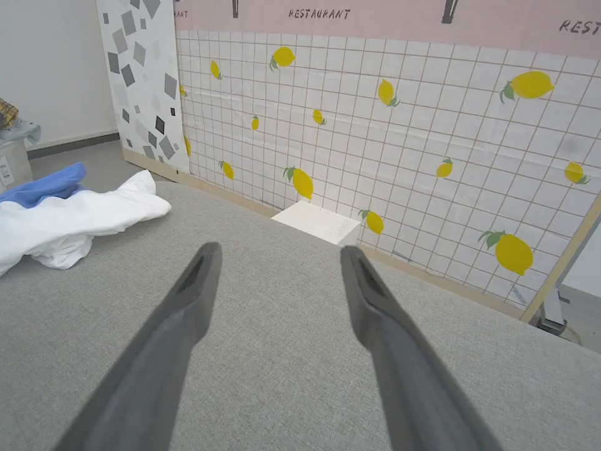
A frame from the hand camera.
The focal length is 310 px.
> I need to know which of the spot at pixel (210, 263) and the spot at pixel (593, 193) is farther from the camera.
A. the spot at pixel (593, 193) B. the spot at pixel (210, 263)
A.
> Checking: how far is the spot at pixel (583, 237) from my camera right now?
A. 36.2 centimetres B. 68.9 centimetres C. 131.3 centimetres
B.
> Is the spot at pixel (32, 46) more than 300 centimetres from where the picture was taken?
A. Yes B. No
B.
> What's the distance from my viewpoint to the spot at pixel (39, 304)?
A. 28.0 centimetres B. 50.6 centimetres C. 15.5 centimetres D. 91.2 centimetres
A.
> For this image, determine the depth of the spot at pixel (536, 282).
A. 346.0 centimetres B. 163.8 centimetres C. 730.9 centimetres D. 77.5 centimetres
D.
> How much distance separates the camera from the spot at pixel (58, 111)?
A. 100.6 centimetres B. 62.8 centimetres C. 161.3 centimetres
C.
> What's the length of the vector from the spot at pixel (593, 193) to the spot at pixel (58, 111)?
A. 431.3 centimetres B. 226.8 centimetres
B.
